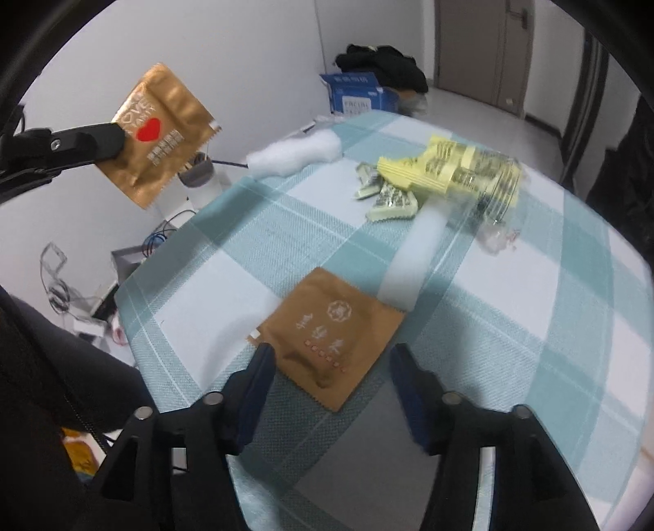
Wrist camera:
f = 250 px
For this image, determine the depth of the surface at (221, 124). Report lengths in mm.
about 699 millimeters

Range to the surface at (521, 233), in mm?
about 150 millimeters

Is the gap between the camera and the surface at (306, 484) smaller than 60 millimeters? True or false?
false

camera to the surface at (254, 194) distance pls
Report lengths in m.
about 0.199 meters

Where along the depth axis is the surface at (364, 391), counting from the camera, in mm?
about 112 millimeters

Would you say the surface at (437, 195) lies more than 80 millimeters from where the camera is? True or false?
true

